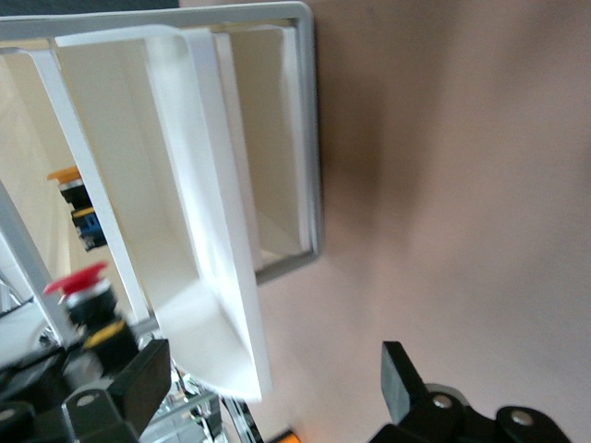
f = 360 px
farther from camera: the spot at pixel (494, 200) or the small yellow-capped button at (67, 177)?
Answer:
the small yellow-capped button at (67, 177)
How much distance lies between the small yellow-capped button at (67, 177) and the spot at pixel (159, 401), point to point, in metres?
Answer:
0.253 metres
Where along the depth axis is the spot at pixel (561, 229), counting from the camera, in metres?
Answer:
0.199 metres
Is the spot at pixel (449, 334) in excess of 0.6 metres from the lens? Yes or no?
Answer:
no
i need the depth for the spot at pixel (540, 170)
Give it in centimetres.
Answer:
20.0 centimetres
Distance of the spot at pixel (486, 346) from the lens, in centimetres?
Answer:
27.0 centimetres
